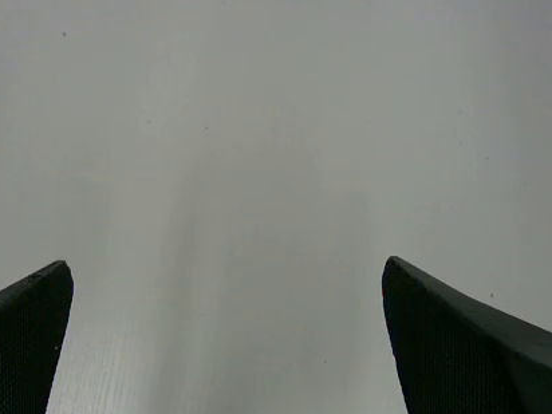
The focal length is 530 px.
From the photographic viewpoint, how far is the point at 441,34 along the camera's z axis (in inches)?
22.64

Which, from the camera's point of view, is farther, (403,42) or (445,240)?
(403,42)

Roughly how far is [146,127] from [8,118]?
123 mm

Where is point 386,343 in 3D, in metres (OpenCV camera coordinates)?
(0.093, 0.116, 0.457)

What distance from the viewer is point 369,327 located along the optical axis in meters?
0.458

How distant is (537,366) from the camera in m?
0.078

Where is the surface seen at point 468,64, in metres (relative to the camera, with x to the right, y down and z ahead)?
(0.201, -0.150, 0.569)

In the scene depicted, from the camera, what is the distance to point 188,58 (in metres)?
0.503

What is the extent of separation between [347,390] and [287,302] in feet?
0.283

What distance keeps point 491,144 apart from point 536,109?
0.073 m

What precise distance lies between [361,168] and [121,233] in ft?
0.752

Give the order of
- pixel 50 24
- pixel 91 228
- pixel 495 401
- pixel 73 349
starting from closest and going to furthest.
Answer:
pixel 495 401 → pixel 73 349 → pixel 91 228 → pixel 50 24

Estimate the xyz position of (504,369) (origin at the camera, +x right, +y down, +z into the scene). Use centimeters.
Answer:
(3.6, 2.5, 8.6)

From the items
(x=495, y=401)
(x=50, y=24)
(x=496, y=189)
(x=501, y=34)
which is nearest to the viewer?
(x=495, y=401)

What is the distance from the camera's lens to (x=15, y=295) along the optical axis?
11.0 cm

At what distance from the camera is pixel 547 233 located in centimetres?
52.4

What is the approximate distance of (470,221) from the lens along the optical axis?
1.677 feet

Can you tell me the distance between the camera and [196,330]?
0.427 m

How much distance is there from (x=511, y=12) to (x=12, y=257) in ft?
1.888

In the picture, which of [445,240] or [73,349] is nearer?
[73,349]

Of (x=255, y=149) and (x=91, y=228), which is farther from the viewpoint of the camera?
(x=255, y=149)

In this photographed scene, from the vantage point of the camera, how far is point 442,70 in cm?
56.0

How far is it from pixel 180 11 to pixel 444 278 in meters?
0.360
